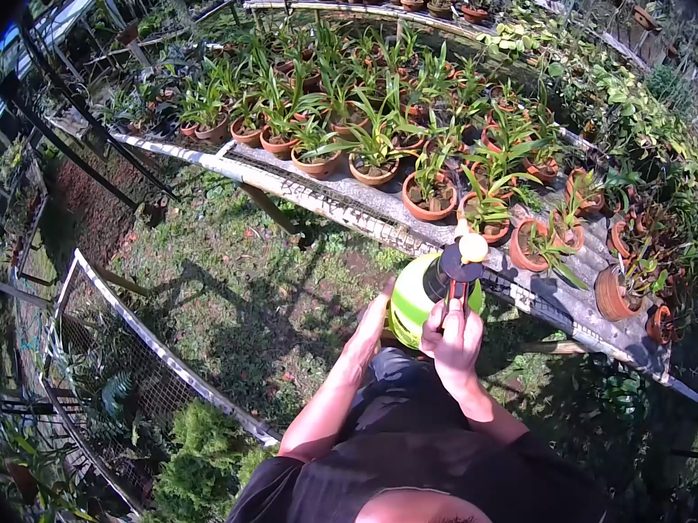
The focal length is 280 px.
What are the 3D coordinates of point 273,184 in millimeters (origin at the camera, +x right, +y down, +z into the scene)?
(-241, -245, 838)

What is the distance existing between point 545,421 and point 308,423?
4.975 feet

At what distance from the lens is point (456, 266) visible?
29.9 cm

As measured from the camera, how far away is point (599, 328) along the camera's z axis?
602 millimetres

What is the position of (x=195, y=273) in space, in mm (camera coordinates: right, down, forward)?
(-952, 67, 1529)

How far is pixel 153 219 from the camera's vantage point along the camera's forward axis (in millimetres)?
1579

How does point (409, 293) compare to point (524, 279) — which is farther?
point (524, 279)

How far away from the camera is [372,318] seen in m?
0.44

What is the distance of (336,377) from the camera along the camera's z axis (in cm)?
42.1

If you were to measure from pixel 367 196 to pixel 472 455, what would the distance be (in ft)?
2.35

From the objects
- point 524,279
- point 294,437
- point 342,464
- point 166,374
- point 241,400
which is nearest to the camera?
point 342,464

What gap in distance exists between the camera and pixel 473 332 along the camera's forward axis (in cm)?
27.9

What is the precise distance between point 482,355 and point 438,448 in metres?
1.24

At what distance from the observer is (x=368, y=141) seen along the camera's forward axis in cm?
64.7

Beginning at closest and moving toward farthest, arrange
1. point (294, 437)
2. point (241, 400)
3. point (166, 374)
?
point (294, 437), point (166, 374), point (241, 400)

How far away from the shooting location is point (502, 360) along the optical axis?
127.2 centimetres

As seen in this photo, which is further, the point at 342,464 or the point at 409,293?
the point at 409,293

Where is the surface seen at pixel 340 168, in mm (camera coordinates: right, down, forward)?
(-26, -276, 796)

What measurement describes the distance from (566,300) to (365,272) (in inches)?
41.03

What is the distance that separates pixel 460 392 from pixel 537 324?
1.38m

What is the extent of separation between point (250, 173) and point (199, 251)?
0.96m

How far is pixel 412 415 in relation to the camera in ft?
1.21

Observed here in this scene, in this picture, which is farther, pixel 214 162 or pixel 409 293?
pixel 214 162
